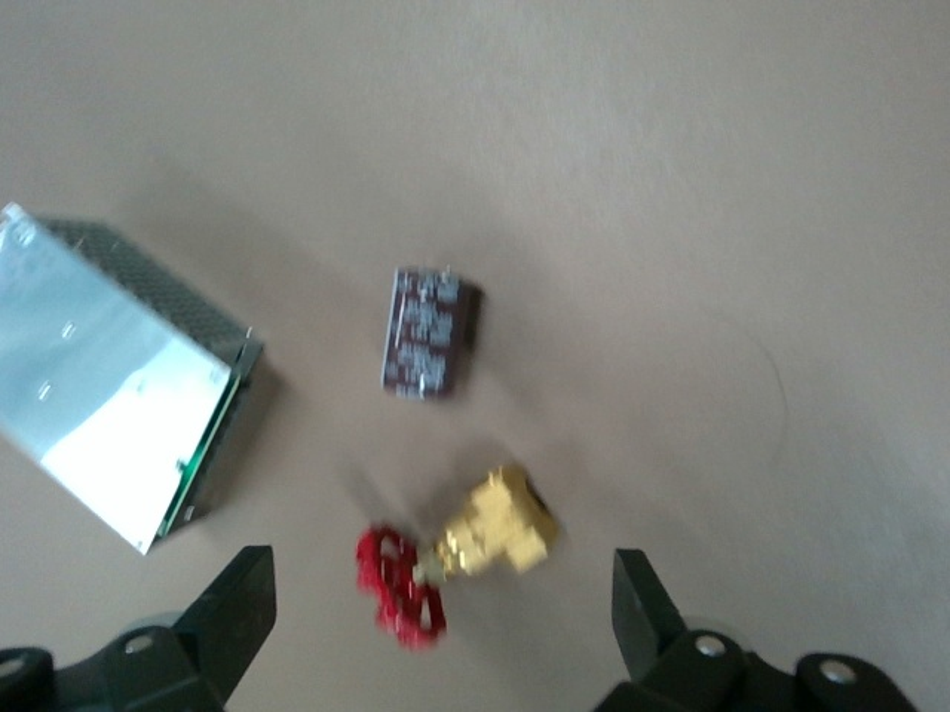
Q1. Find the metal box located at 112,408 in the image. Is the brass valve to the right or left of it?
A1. Right.

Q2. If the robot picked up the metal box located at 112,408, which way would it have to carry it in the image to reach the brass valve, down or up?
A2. Down.

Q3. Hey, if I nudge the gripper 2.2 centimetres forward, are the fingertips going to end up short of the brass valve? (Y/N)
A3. Y.

